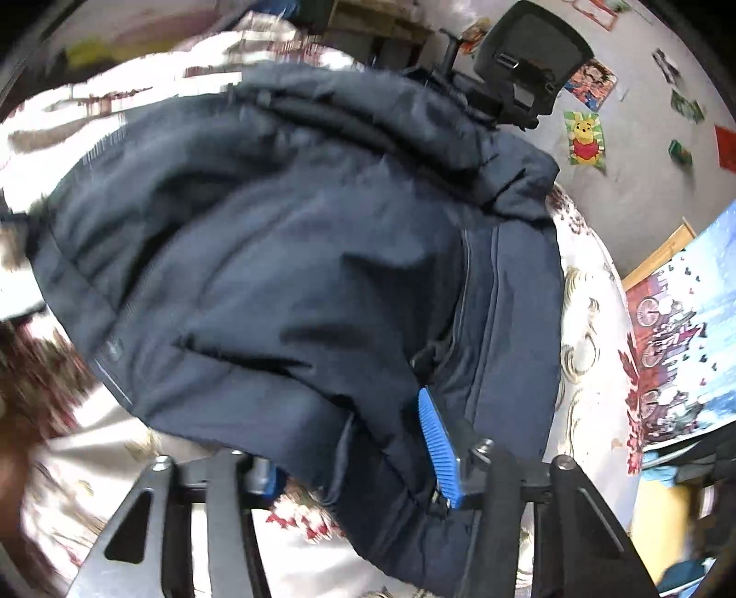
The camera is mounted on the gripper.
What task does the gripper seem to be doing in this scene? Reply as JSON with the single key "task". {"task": "handling or folding a dark garment on a bed"}
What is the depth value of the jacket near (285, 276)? ~13.2 cm.
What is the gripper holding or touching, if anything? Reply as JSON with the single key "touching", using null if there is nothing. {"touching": "dark navy jacket"}
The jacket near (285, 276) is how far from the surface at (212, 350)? ~5.0 cm.
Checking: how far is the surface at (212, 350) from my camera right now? ~11.4 cm.
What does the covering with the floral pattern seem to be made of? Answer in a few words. Fabric
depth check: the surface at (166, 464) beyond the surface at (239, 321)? Nope.
